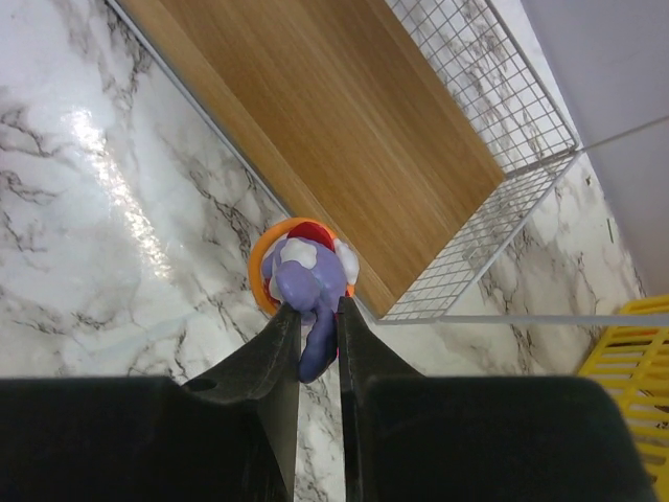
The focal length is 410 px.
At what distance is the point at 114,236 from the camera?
0.243 m

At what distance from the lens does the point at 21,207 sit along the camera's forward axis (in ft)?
0.739

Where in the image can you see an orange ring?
(255, 274)

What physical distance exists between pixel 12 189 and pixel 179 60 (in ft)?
0.408

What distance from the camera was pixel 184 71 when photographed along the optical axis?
26.2cm

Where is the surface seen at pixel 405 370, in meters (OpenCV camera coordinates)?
(0.014, 0.024, 0.082)

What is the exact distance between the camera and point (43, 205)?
0.230 meters

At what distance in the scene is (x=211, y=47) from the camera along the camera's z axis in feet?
0.890

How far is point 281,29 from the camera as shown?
0.296m

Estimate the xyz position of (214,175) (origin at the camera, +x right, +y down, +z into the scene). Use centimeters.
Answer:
(-8.2, -5.2, 27.4)

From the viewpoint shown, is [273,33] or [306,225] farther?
[273,33]

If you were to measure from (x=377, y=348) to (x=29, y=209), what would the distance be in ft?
0.751

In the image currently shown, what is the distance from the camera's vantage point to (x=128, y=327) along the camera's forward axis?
0.239 meters

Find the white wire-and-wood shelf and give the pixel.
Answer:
(345, 136)

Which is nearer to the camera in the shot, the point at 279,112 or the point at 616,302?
the point at 279,112

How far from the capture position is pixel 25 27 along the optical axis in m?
0.239

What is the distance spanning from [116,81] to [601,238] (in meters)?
0.479

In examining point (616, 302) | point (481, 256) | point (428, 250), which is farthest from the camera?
point (616, 302)

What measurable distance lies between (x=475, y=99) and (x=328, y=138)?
0.174m
